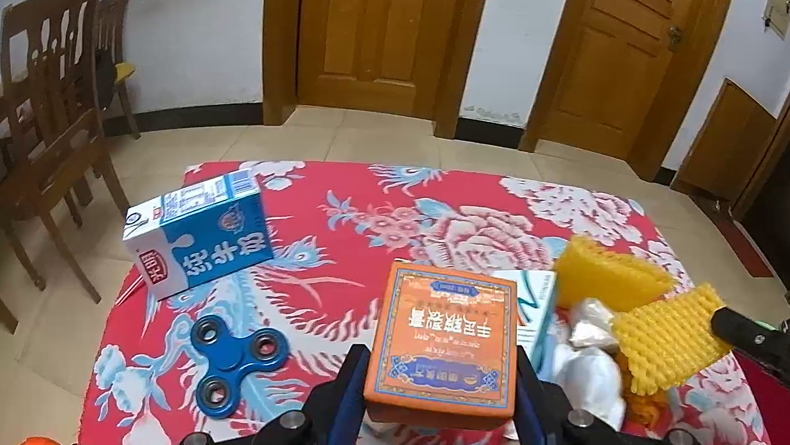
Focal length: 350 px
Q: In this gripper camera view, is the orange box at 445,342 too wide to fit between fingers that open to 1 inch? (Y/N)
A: Y
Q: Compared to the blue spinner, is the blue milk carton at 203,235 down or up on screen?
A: up
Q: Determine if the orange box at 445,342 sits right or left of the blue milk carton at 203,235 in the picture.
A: right
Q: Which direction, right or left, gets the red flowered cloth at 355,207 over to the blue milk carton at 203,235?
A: left
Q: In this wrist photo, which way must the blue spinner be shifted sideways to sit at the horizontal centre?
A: right
